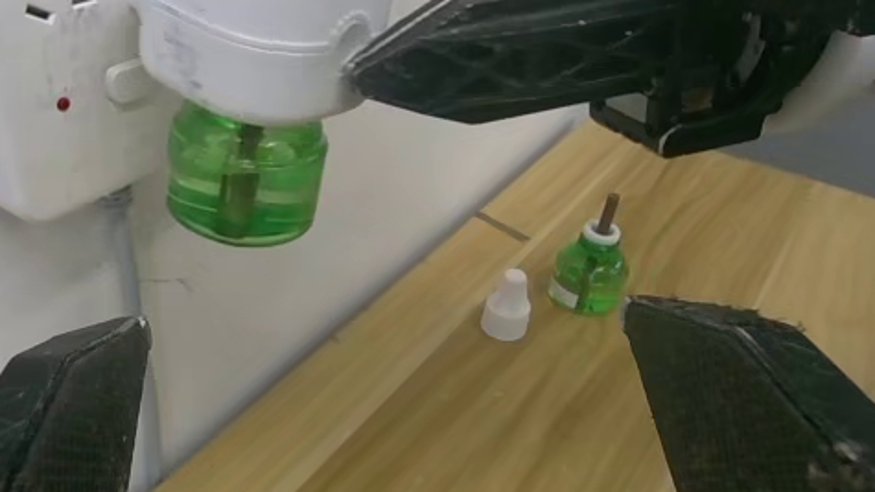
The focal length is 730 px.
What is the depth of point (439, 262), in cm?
49.1
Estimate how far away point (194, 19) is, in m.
0.15
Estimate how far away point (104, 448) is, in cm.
8.5
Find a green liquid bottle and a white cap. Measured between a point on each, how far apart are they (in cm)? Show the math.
Green liquid bottle: pixel (244, 177), depth ≈ 18.3 cm
White cap: pixel (505, 306), depth ≈ 42.6 cm
Difference in the image plane ≈ 12.9 cm
Depth difference = 42.6 − 18.3 = 24.3 cm
Total distance = √(difference in the image plane² + depth difference²) = √(12.9² + 24.3²) = 27.5 cm
